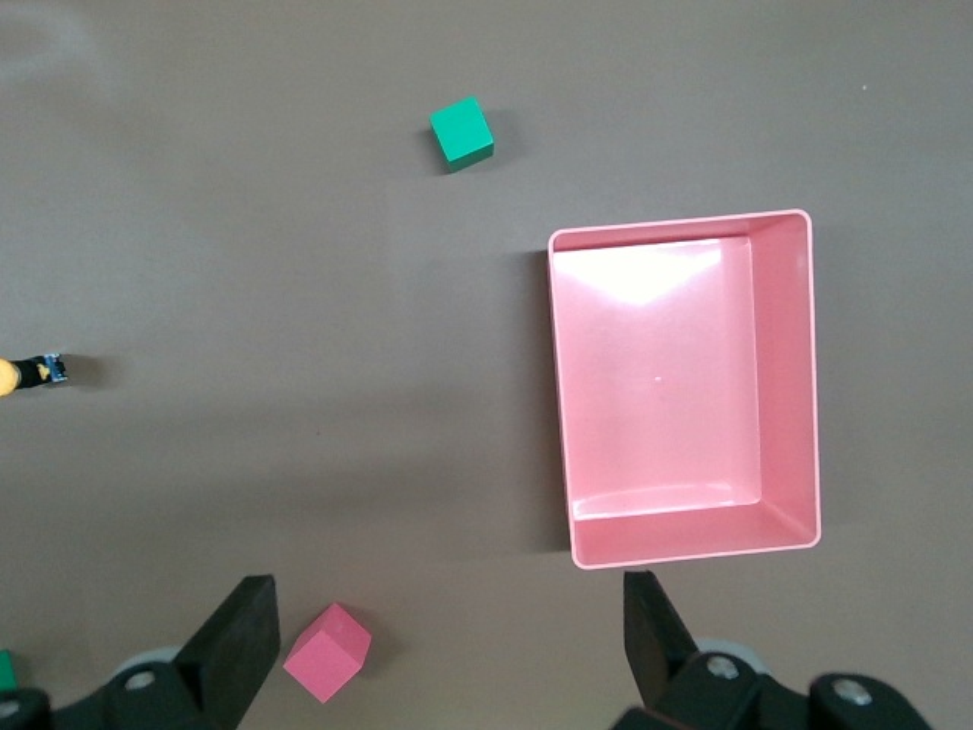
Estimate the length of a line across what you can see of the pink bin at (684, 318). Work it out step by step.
True span ~ 24.9 cm
Edges: (560, 399), (813, 380)
Apparent span = sqrt((813 - 560)**2 + (399 - 380)**2) = 254 px
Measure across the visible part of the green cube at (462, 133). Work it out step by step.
True span ~ 4.7 cm
Edges: (440, 143), (485, 124)
Apparent span = sqrt((485 - 440)**2 + (143 - 124)**2) = 49 px
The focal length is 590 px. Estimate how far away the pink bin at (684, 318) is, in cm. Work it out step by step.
Depth = focal length * true span / apparent span = 590 * 24.9 / 254 = 57.8 cm
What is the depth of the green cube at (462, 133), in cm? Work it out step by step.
Depth = focal length * true span / apparent span = 590 * 4.7 / 49 = 56.6 cm
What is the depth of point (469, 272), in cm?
62.9
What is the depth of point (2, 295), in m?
0.622
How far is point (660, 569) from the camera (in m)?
0.669
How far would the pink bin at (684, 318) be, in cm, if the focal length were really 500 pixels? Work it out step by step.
Depth = focal length * true span / apparent span = 500 * 24.9 / 254 = 49.0 cm
